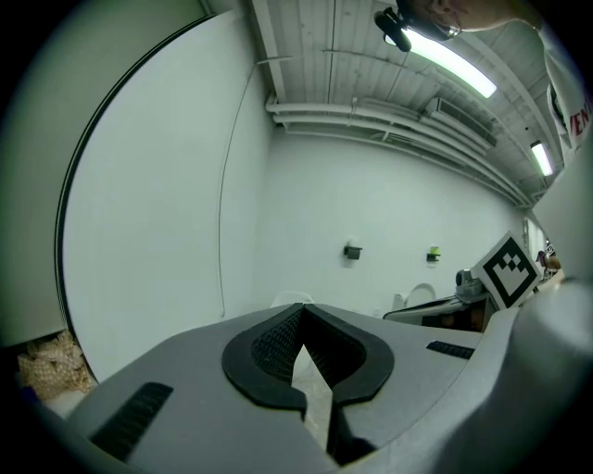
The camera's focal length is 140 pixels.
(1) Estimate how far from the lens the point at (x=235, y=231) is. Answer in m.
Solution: Around 1.10 m.
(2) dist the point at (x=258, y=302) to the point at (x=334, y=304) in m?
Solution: Around 0.87 m.
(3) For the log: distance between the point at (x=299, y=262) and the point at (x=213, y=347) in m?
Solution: Around 1.49 m.
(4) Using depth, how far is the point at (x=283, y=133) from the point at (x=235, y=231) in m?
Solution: Around 1.44 m.
